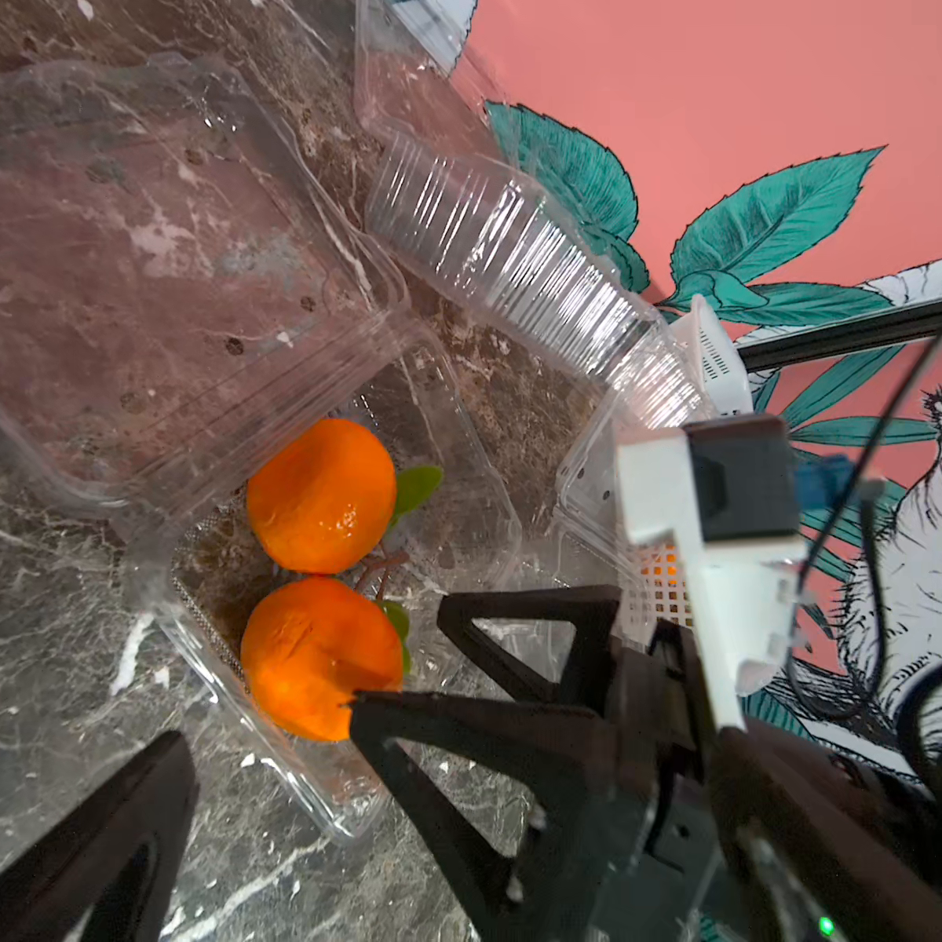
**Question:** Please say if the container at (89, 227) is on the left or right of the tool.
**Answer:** left

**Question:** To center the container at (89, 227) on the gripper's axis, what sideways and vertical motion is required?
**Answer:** left by 13.1 centimeters, up by 7.1 centimeters

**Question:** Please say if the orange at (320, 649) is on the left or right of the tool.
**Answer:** left

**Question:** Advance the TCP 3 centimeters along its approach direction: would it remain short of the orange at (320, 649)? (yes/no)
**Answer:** yes

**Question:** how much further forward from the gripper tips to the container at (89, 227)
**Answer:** 14.8 centimeters

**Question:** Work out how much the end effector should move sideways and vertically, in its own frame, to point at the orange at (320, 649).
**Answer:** left by 4.4 centimeters, down by 5.3 centimeters

